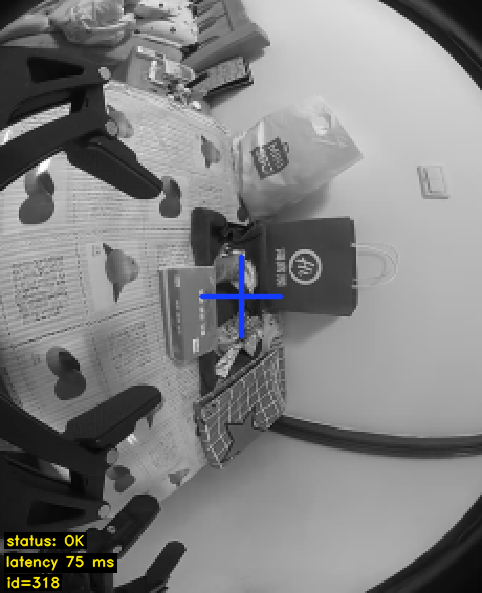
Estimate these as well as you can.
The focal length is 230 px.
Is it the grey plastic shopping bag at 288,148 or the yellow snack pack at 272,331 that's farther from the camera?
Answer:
The yellow snack pack
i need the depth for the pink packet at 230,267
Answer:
44.6 centimeters
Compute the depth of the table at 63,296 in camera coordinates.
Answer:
24.8 centimeters
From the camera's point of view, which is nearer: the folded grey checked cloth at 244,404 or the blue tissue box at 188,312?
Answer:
The blue tissue box
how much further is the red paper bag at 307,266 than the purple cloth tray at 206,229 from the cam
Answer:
9.8 centimeters
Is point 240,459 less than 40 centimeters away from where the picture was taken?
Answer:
No
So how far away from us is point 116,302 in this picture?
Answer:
31.5 centimeters
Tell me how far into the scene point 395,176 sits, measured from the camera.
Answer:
40.6 centimeters
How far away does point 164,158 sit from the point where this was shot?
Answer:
36.5 centimeters
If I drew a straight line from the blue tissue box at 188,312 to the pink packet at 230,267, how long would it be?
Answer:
13.6 centimeters
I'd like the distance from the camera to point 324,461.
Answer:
53.8 centimeters
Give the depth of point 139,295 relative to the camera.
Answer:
35.2 centimeters
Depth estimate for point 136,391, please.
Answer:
10.2 centimeters
